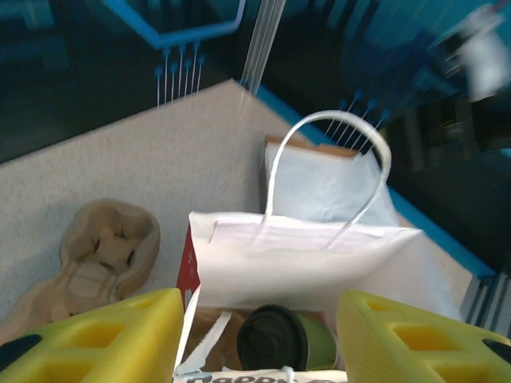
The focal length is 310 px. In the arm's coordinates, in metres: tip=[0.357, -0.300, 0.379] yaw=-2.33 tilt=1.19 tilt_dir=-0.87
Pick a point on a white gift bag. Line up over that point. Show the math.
White gift bag: pixel (303, 259)
Where the gripper would land: (206, 372)
Offset right in the picture ≈ 0.094 m
Offset up in the picture ≈ 0.116 m
Picture right, in the arm's axes = (cos(yaw), sin(yaw)) = (cos(-2.33), sin(-2.33)) = (-0.688, -0.725)
Picture up, in the arm's axes = (-sin(yaw), cos(yaw)) = (0.725, -0.688)
Move = offset right · picture right + offset up · picture up = 0.094 · (-0.688, -0.725) + 0.116 · (0.725, -0.688) = (0.019, -0.148) m
Goal = tip + move = (0.357, -0.300) + (0.019, -0.148) = (0.376, -0.448) m
Distance to move = √(0.019² + (-0.148)²) = 0.149 m
Lined up to begin with (within 0.02 m)? 0.149 ≥ 0.02, so no
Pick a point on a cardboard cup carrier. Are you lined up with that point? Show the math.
Cardboard cup carrier: pixel (96, 250)
Where the gripper would land: (206, 372)
Offset right in the picture ≈ -0.134 m
Offset up in the picture ≈ 0.162 m
Picture right, in the arm's axes = (cos(yaw), sin(yaw)) = (cos(-2.33), sin(-2.33)) = (-0.688, -0.725)
Picture up, in the arm's axes = (-sin(yaw), cos(yaw)) = (0.725, -0.688)
Move = offset right · picture right + offset up · picture up = -0.134 · (-0.688, -0.725) + 0.162 · (0.725, -0.688) = (0.210, -0.014) m
Goal = tip + move = (0.357, -0.300) + (0.210, -0.014) = (0.567, -0.314) m
Distance to move = √(0.210² + (-0.014)²) = 0.210 m
Lined up (within 0.02 m)? 0.210 ≥ 0.02, so no
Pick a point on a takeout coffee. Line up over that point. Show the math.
Takeout coffee: pixel (299, 339)
Where the gripper would land: (206, 372)
Offset right in the picture ≈ 0.108 m
Offset up in the picture ≈ 0.056 m
Picture right, in the arm's axes = (cos(yaw), sin(yaw)) = (cos(-2.33), sin(-2.33)) = (-0.688, -0.725)
Picture up, in the arm's axes = (-sin(yaw), cos(yaw)) = (0.725, -0.688)
Move = offset right · picture right + offset up · picture up = 0.108 · (-0.688, -0.725) + 0.056 · (0.725, -0.688) = (-0.034, -0.117) m
Goal = tip + move = (0.357, -0.300) + (-0.034, -0.117) = (0.323, -0.417) m
Distance to move = √((-0.034)² + (-0.117)²) = 0.122 m
Lined up to begin with (within 0.02 m)? 0.122 ≥ 0.02, so no
